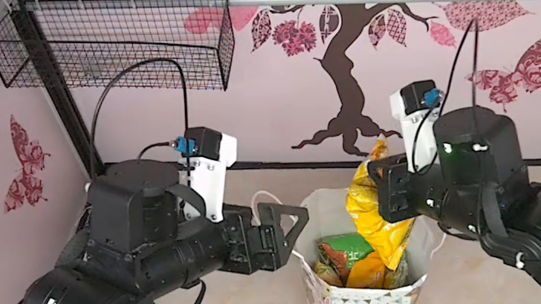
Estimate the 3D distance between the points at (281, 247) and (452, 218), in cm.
17.3
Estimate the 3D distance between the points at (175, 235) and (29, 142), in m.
0.719
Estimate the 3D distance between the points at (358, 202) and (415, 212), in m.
0.067
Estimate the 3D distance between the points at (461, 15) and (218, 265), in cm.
73.3
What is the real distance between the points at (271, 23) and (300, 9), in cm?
6.3
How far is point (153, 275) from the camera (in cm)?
46.8
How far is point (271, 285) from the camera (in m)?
1.053
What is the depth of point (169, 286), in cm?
48.7
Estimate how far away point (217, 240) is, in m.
0.527
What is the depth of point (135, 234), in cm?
43.2
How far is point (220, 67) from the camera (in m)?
0.861
